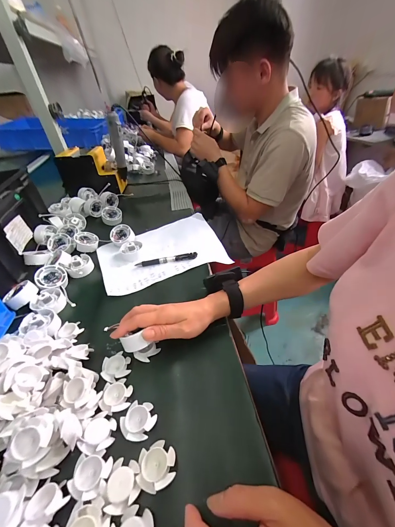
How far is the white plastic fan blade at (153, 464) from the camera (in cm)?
25.1
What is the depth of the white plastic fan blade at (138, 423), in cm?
28.4
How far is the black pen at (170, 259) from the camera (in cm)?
53.1
